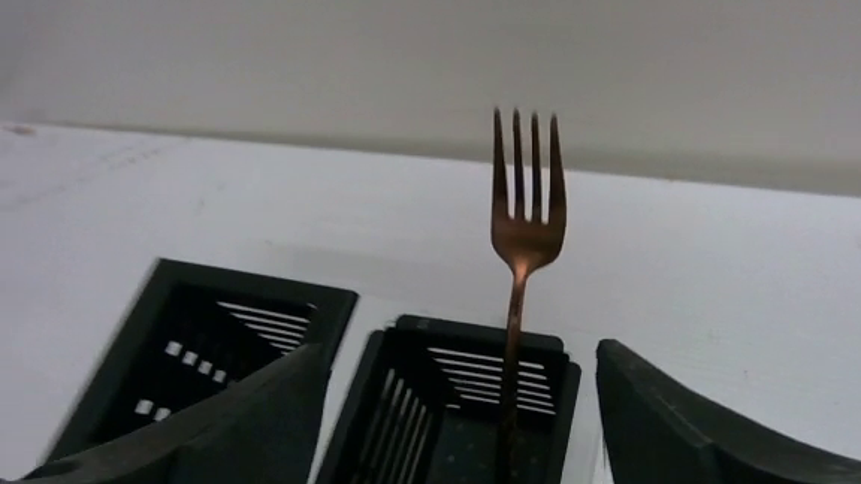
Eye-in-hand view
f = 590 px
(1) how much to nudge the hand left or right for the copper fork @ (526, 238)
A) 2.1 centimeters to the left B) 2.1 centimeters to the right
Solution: B)
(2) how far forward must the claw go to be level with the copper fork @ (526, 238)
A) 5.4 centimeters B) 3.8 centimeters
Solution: A)
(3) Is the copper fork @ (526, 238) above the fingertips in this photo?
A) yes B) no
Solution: A)
